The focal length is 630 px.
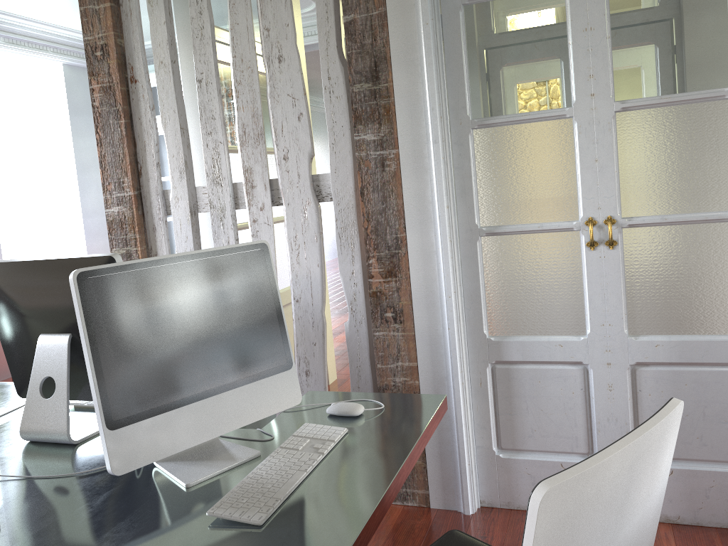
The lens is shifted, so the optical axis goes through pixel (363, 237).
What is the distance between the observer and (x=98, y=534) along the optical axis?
1167mm

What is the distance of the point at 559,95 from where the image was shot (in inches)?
89.9

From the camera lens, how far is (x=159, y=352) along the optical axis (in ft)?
4.40

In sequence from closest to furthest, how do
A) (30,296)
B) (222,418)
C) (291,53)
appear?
1. (222,418)
2. (30,296)
3. (291,53)

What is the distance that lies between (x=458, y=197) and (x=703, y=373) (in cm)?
107

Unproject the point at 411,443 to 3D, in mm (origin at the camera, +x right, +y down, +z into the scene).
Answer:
(108, 472, 1441)

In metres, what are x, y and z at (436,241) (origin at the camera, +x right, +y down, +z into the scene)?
(0.28, 0.01, 2.43)

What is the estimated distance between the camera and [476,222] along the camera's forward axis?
243cm

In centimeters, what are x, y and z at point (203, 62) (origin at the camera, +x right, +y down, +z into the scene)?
(-70, -77, 275)

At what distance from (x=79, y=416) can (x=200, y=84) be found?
5.00 feet

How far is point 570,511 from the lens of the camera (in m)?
0.87

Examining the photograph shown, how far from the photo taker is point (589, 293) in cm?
231

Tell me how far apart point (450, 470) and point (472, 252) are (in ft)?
2.90

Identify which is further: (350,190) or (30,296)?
(350,190)

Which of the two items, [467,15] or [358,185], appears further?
[358,185]

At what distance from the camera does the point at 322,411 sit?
1701 mm

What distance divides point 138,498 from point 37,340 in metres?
0.65

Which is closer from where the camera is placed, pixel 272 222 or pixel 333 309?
pixel 272 222

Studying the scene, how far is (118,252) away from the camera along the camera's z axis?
2.96 m

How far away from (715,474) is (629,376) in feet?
1.43

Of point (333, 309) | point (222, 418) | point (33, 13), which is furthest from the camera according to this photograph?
point (333, 309)

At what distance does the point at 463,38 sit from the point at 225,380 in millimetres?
1587

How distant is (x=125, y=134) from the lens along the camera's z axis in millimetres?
2876
